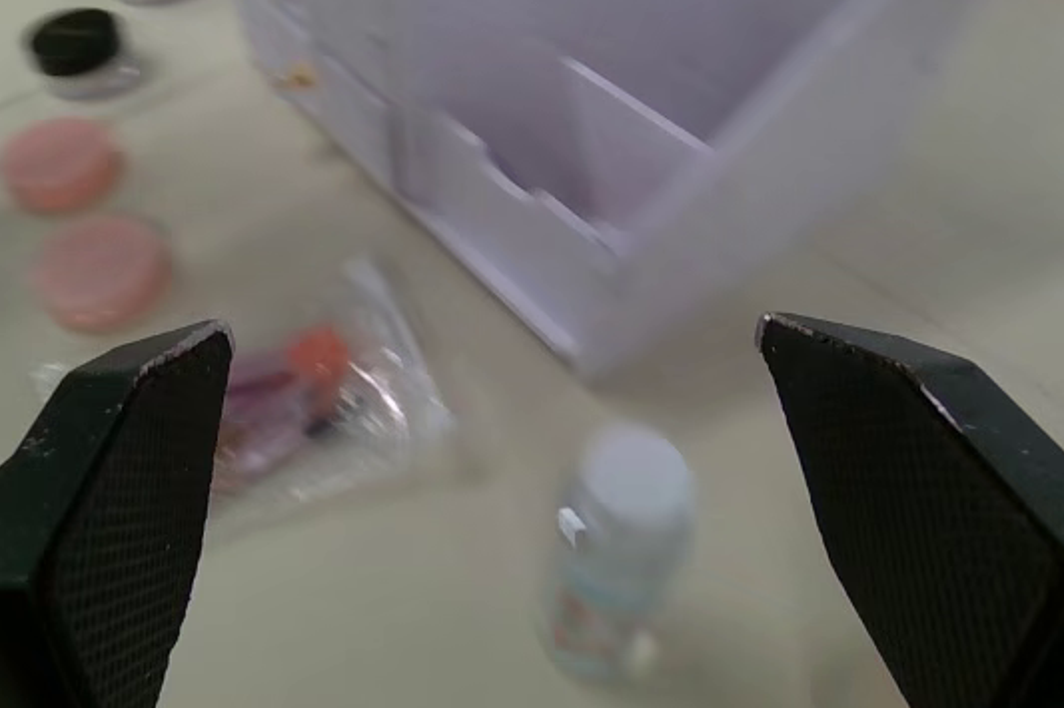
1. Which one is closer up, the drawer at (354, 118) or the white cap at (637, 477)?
The white cap
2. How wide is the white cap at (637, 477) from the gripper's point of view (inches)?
Approx. 0.9 inches
